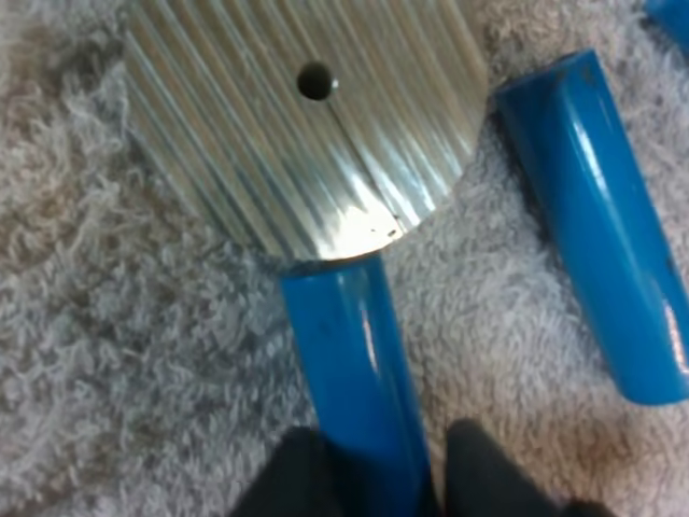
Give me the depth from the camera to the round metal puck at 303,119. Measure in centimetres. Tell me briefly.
8.9 cm, roughly.
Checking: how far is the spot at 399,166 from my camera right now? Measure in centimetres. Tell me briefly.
It's 9.2 cm away.
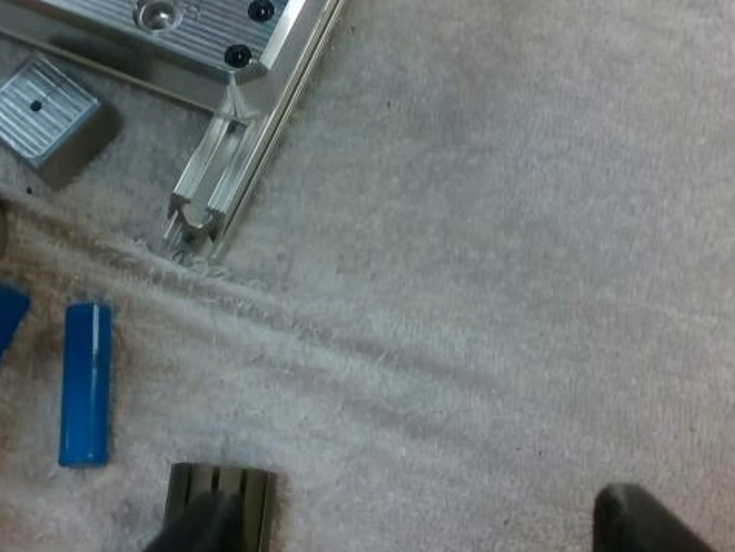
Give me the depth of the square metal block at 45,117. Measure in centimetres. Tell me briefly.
39.2 cm, roughly.
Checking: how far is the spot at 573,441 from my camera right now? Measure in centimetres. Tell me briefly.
It's 37.7 cm away.
